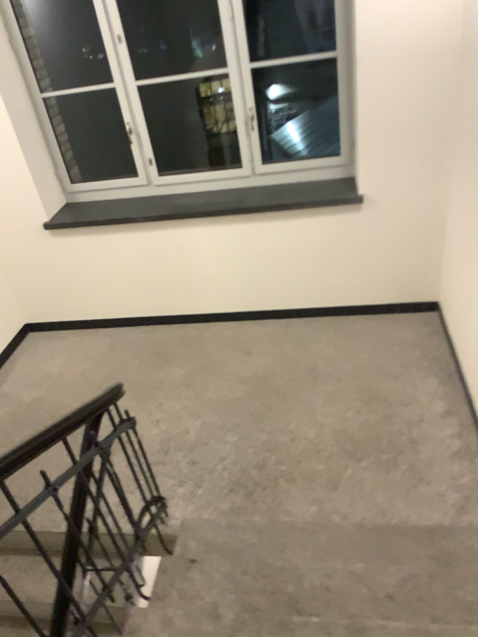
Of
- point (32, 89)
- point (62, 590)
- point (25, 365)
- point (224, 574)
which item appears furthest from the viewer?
point (25, 365)

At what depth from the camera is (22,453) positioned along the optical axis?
152 centimetres

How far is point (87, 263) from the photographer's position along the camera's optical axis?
4195mm

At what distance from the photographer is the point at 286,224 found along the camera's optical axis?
380 cm

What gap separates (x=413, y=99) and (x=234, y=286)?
1818 mm

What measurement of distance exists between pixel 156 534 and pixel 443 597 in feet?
3.88

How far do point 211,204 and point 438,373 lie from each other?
194 cm

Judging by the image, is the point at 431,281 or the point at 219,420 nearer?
the point at 219,420

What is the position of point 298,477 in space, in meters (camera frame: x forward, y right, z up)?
(2.87, 0.33, -0.91)

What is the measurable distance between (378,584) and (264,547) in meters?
0.54

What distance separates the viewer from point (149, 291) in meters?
4.28

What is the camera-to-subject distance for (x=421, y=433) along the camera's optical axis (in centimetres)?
301

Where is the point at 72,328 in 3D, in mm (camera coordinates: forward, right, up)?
(4477, -1413, -144)

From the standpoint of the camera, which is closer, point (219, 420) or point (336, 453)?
point (336, 453)

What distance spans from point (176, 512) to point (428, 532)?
4.04 feet

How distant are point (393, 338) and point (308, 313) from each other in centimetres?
70

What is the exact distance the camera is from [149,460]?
3.15m

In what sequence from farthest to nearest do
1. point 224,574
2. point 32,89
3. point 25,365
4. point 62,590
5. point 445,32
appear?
point 25,365 → point 32,89 → point 445,32 → point 224,574 → point 62,590

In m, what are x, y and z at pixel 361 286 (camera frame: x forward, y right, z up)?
(3.98, 0.93, 0.19)

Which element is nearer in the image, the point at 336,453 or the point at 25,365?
the point at 336,453

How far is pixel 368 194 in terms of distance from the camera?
140 inches

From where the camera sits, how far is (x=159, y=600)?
2018 mm

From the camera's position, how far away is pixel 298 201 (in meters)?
3.69
